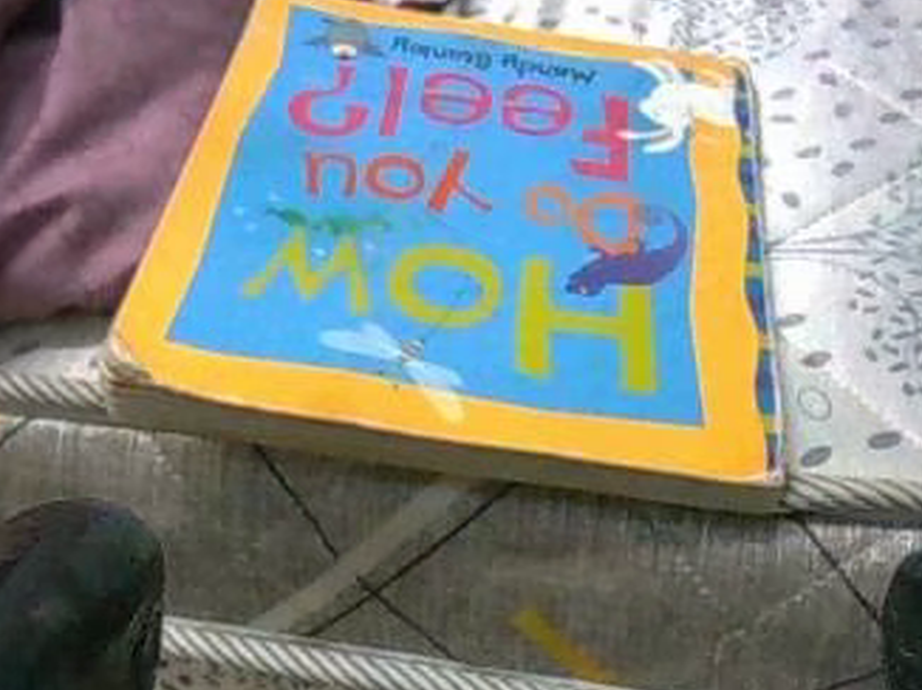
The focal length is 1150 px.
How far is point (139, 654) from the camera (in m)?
0.095
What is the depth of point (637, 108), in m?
0.365
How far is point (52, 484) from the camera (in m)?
0.328
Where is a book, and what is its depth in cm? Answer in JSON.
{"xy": [465, 241], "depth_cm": 31.8}
